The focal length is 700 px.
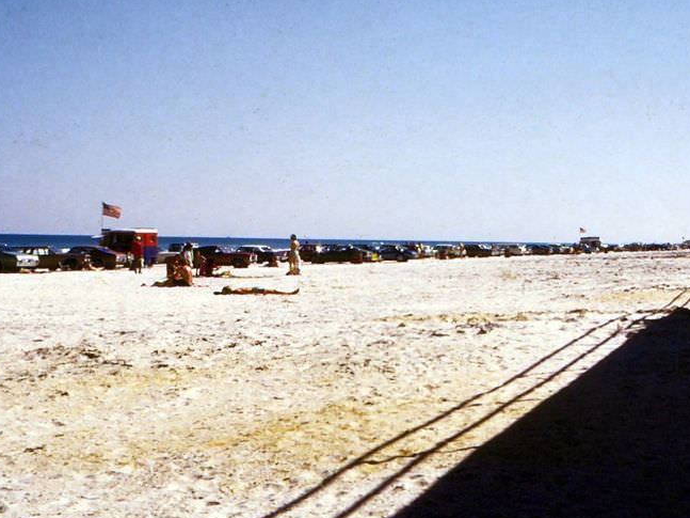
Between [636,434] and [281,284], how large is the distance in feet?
65.2

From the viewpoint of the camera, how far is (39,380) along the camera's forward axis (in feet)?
29.2

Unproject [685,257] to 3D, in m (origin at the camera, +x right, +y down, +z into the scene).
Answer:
(29.61, -0.09, 61.51)

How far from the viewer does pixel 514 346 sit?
35.7 ft

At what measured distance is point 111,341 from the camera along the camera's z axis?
1156 cm

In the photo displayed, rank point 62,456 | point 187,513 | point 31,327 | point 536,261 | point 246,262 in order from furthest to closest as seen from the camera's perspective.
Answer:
point 536,261 → point 246,262 → point 31,327 → point 62,456 → point 187,513

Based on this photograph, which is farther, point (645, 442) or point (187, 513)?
point (645, 442)

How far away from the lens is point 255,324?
13.7 metres

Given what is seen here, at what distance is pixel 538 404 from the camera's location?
749cm

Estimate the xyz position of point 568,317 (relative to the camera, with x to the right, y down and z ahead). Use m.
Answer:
(4.44, 1.16, 13.96)

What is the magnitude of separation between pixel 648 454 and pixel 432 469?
1835 mm

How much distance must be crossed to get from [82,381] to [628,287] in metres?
18.9

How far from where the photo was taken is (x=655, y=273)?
32702 millimetres

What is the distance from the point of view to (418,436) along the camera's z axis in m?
6.48

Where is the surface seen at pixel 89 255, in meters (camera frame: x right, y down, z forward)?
(-13.76, -0.17, 37.21)

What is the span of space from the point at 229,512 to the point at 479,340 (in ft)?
23.7

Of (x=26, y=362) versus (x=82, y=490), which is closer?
(x=82, y=490)

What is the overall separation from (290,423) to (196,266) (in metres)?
23.6

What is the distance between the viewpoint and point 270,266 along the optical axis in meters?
43.1

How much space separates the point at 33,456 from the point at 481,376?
532 centimetres

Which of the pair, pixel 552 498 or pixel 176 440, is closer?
pixel 552 498

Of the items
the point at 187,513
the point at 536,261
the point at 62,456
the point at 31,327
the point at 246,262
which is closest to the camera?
the point at 187,513

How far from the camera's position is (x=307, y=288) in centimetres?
2369
